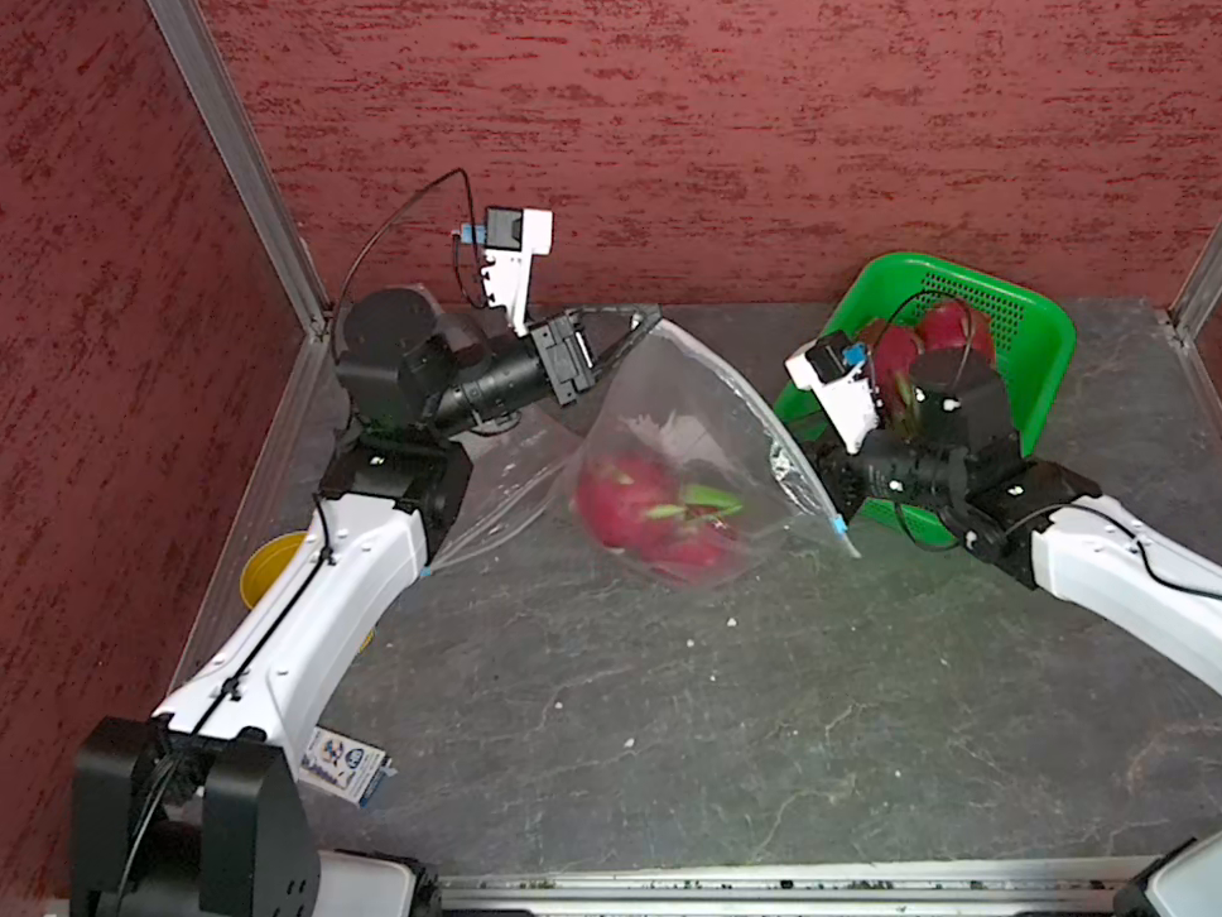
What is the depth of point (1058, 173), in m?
1.094
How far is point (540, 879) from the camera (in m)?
0.813
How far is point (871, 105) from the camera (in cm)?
101.4
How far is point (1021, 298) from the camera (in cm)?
114.0
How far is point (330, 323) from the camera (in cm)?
124.9
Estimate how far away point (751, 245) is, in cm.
117.5
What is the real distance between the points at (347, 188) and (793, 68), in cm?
56.1
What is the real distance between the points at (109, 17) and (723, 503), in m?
0.727
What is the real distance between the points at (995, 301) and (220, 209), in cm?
93.3
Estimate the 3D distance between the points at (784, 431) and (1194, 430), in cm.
66.8
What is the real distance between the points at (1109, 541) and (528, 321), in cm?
41.2
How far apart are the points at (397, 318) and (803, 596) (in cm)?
56.0
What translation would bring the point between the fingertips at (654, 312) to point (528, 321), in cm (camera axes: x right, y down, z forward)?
-8.6, 1.1, -5.6
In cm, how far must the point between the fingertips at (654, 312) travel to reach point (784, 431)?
13.9
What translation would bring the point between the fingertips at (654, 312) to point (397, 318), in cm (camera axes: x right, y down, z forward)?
-15.6, 1.5, -12.1
